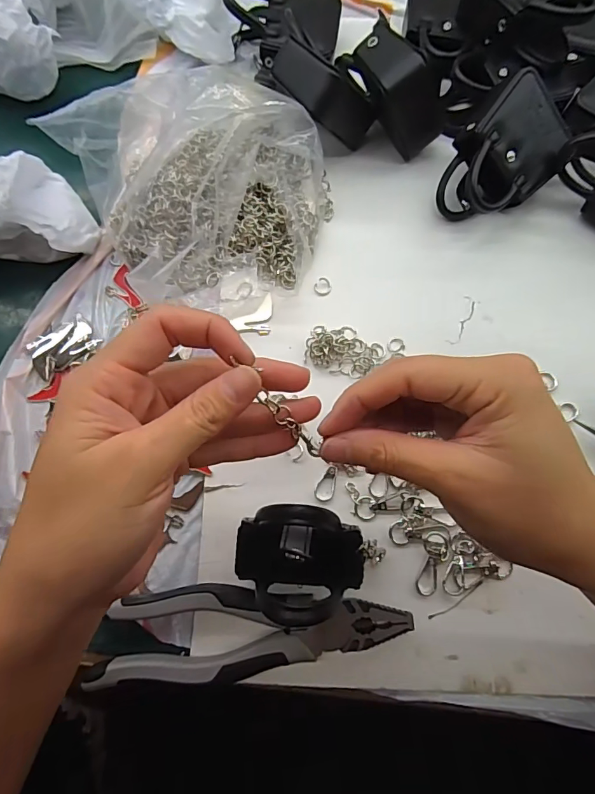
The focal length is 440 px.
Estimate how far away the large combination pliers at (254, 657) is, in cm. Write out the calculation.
Opposite edges: (84, 689), (412, 618)
Physical span across the line of sight ≈ 20.7 cm
Span in the image = sqrt((412 - 84)^2 + (689 - 618)^2) = 336 px
Distance = focal length * physical span / span in the image = 440 * 20.7 / 336 = 27.1 cm
